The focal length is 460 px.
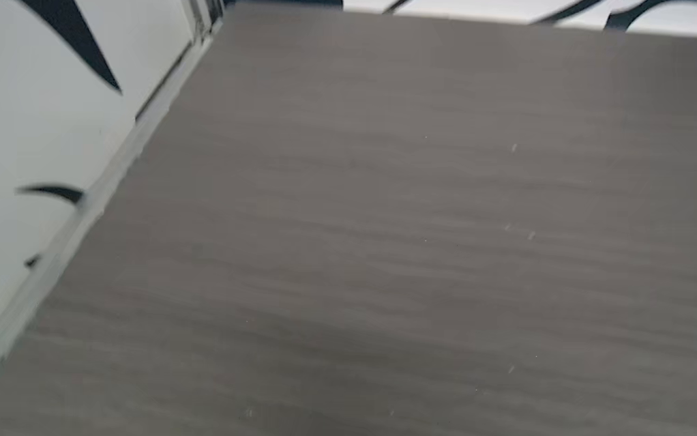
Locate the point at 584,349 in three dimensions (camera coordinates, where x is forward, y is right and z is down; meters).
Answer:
(0.241, 0.126, 0.065)

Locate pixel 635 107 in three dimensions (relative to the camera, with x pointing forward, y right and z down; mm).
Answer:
(363, 231, -83)

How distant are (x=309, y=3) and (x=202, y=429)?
0.391 metres

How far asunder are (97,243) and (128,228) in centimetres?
2.1

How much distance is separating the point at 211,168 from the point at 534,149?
0.240 metres

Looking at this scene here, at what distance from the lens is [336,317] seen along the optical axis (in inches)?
10.31

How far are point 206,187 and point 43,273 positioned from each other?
0.114 meters

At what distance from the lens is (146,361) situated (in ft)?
0.835

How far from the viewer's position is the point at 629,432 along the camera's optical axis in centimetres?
21.5

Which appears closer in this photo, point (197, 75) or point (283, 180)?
point (283, 180)

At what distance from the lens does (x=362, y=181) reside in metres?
0.326

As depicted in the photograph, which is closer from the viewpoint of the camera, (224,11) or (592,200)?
(592,200)

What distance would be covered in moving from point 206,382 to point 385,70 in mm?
286

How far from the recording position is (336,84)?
39.9cm

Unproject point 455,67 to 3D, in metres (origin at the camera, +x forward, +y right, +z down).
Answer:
(0.409, 0.096, -0.126)

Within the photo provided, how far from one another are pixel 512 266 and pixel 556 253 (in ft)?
0.097

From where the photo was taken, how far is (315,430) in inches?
8.87

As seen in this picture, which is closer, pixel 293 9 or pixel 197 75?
pixel 197 75

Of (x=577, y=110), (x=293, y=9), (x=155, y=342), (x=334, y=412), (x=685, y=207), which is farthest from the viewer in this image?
(x=293, y=9)

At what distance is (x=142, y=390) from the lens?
9.63 inches

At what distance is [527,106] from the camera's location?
369 mm

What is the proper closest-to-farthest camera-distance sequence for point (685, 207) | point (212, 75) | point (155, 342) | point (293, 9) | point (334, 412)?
point (334, 412)
point (155, 342)
point (685, 207)
point (212, 75)
point (293, 9)

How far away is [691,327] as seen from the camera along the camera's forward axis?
0.244 metres
